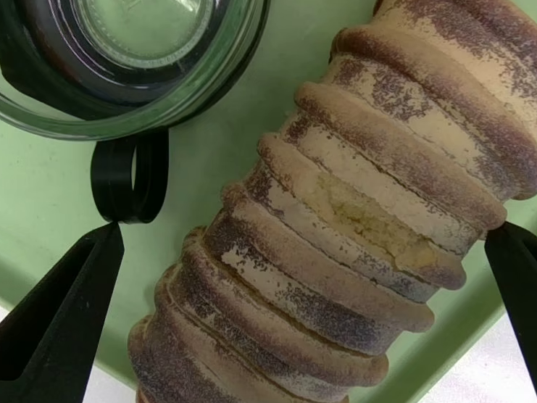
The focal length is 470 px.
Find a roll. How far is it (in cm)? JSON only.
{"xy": [345, 233], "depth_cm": 11.2}
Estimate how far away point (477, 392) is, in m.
0.17
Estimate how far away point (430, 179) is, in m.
0.10
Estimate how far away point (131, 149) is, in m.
0.12
